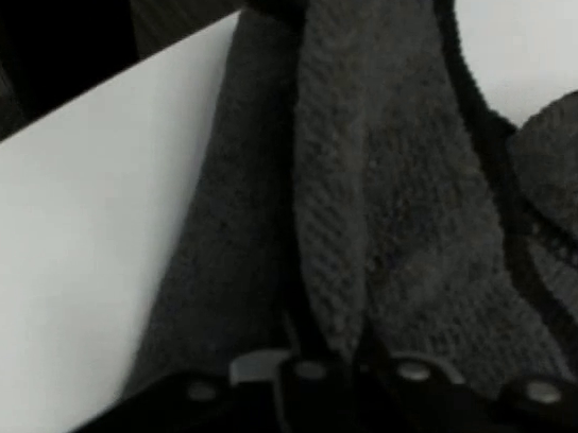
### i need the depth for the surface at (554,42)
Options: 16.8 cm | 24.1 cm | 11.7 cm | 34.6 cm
24.1 cm

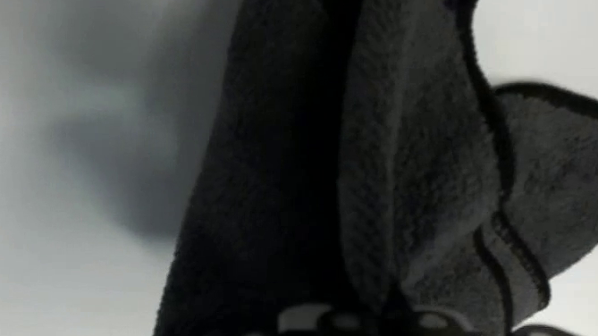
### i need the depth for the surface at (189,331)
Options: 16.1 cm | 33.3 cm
16.1 cm

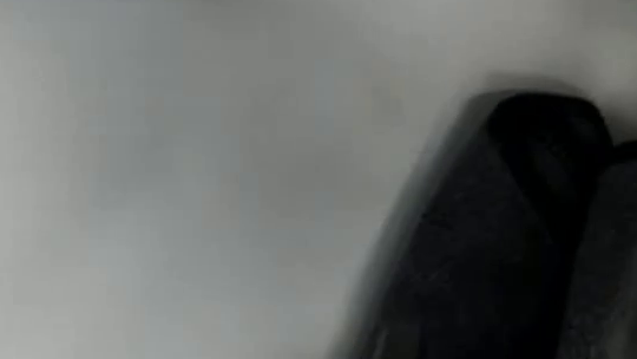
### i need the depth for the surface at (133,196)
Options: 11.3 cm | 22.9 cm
22.9 cm

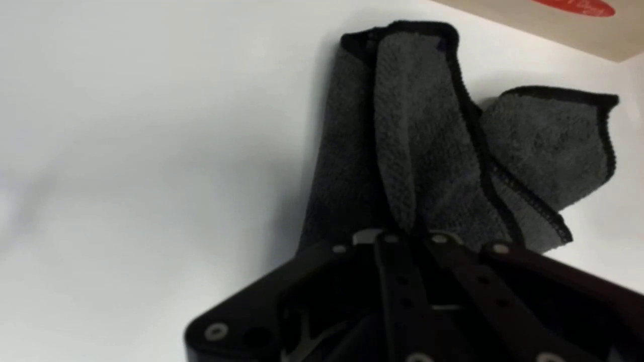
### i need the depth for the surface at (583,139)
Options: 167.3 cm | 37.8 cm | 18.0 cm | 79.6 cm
18.0 cm

